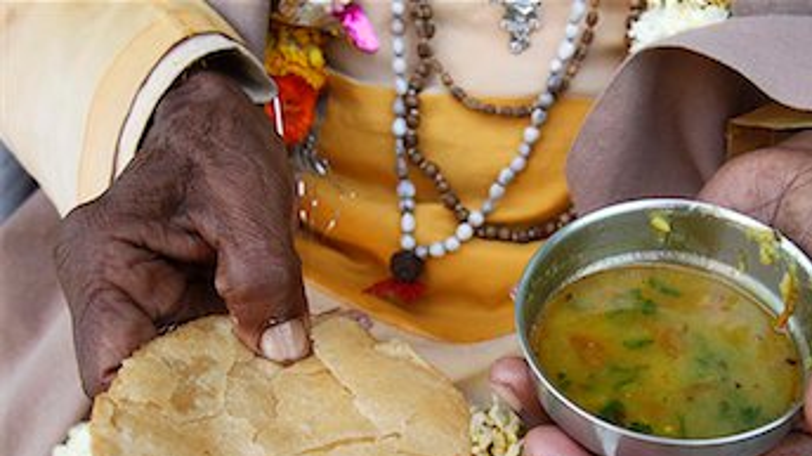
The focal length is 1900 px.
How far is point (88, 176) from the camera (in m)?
0.75
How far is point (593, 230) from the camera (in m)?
0.69
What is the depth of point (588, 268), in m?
0.69
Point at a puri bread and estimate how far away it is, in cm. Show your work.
Position in the image: (277, 450)
Opposite edges: (93, 454), (466, 450)
Apparent size = sqrt((466 - 93)^2 + (454 - 450)^2) = 373 px
Actual size: about 13.0 cm
Depth = focal length * actual size / apparent size = 1900 * 13.0 / 373 = 66.2 cm
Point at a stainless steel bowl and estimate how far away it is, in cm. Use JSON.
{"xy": [690, 249], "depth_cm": 70.3}
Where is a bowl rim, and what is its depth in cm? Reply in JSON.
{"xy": [669, 206], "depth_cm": 69.1}
